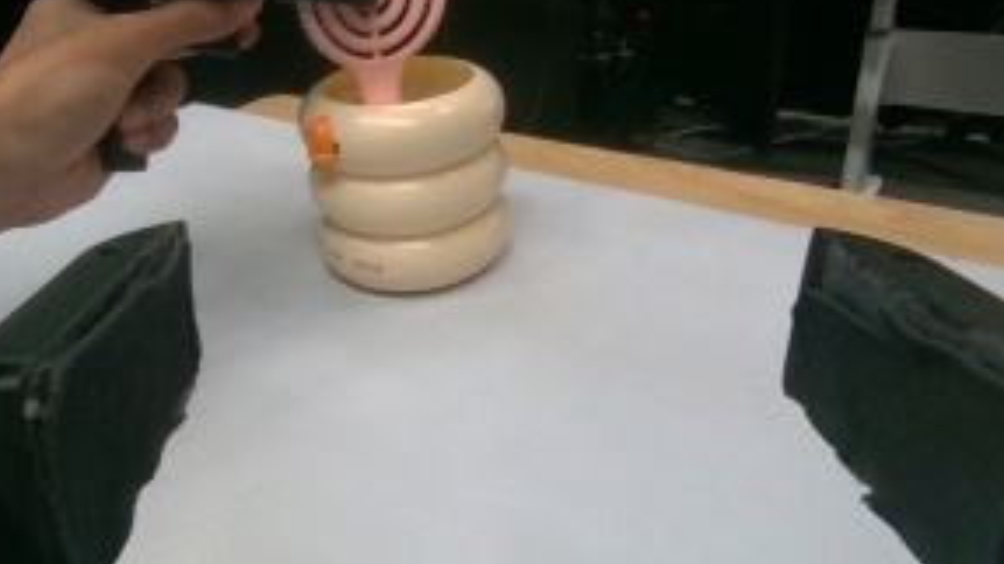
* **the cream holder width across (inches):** 3.8
